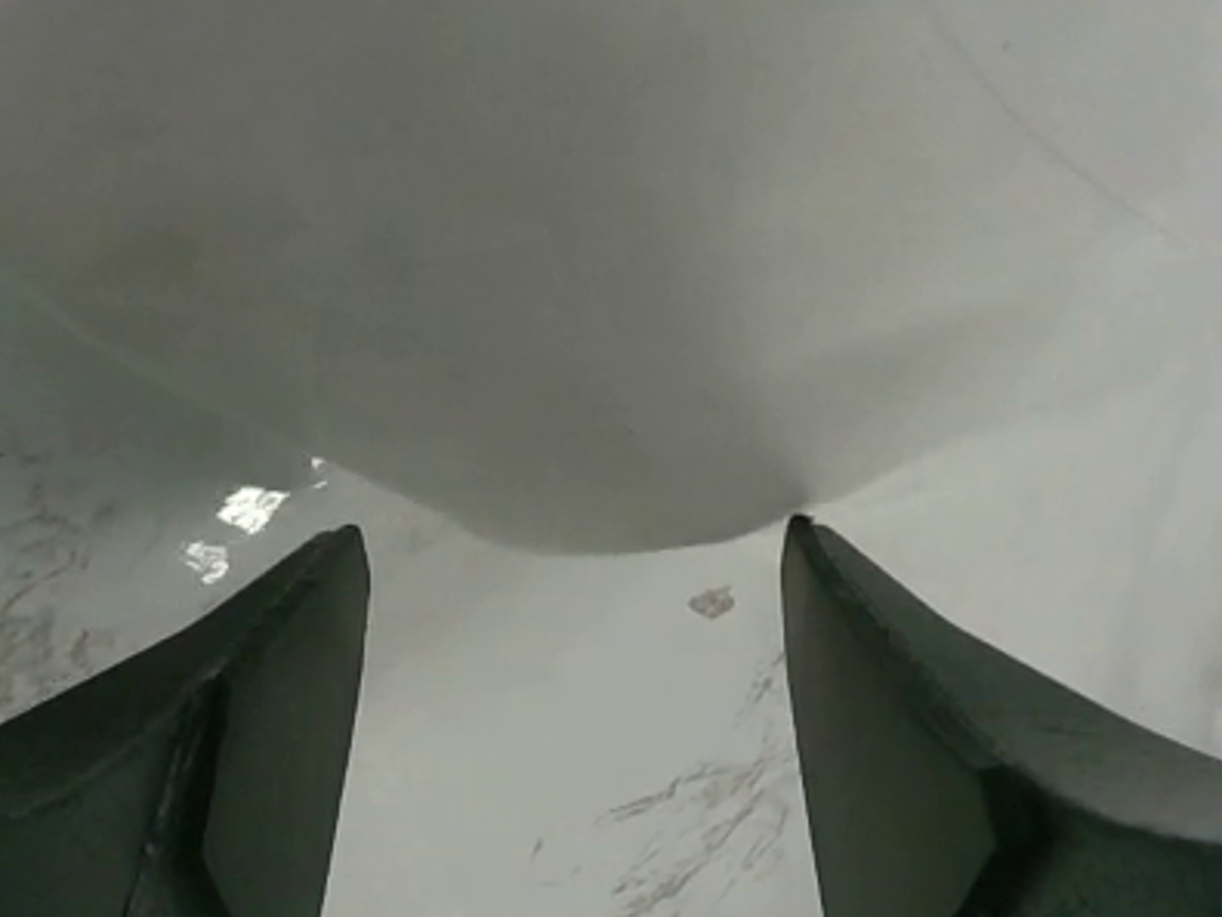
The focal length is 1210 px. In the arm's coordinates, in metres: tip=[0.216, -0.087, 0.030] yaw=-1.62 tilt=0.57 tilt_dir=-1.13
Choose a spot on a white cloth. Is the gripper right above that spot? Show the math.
White cloth: pixel (955, 109)
Spot straight below the gripper: (480, 455)
Gap right in the picture ≈ 0.074 m
Gap up in the picture ≈ 0.037 m
Picture right, in the arm's axes = (cos(yaw), sin(yaw)) = (cos(-1.62), sin(-1.62)) = (-0.049, -0.999)
Picture up, in the arm's axes = (-sin(yaw), cos(yaw)) = (0.999, -0.049)
Move = gap right · picture right + gap up · picture up = 0.074 · (-0.049, -0.999) + 0.037 · (0.999, -0.049) = (0.033, -0.076) m
Target = tip + move = (0.216, -0.087) + (0.033, -0.076) = (0.249, -0.163) m
Length of the move = √(0.033² + (-0.076)²) = 0.083 m
Lined up (within 0.02 m)? 0.083 ≥ 0.02, so no
